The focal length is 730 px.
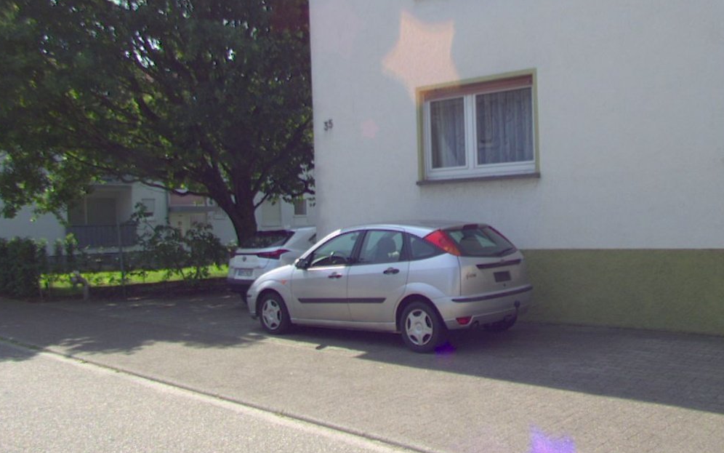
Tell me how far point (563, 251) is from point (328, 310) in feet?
10.2

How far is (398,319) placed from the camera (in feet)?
27.3

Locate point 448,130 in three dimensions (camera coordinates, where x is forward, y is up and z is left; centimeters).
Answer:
(1091, 141, -131)

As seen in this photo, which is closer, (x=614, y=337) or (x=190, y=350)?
(x=614, y=337)

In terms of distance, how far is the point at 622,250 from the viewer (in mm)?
8785

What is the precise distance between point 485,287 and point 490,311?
27 cm

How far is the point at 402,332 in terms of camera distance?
834cm

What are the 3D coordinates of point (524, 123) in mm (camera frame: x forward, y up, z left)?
(10131, 1418, -2296)

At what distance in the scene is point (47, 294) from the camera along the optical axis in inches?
717

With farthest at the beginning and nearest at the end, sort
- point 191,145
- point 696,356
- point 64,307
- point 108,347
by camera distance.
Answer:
point 191,145 > point 64,307 > point 108,347 > point 696,356

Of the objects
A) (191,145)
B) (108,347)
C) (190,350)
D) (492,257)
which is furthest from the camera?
(191,145)

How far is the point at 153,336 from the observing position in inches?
416

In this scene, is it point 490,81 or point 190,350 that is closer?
point 190,350

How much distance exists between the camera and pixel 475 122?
10.2 metres

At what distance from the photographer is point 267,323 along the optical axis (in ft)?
32.5

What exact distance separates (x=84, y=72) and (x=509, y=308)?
9.91 m

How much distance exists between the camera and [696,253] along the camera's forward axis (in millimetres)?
8229

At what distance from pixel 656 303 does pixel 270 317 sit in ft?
16.3

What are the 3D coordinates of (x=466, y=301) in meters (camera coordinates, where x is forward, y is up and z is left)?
(7.79, -0.79, -1.13)

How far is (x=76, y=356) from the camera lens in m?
9.31

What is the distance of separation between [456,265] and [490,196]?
7.86 ft

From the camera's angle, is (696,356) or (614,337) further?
(614,337)

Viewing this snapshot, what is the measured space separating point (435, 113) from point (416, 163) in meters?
0.87
